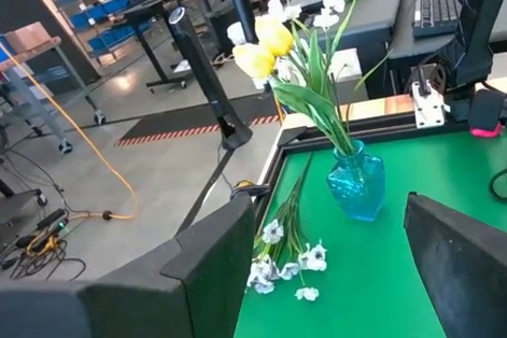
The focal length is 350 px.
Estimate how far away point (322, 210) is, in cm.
58.8
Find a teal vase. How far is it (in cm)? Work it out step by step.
Position in the image: (357, 184)
Edge pixels: (326, 180), (384, 180)
Size in the image = 384 - 326 = 58 px
Real size ≈ 8.5 cm
Distance = focal length · real size / size in the image = 350 · 8.5 / 58 = 51.3 cm
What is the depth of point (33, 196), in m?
2.745
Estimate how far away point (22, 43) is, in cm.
328.2
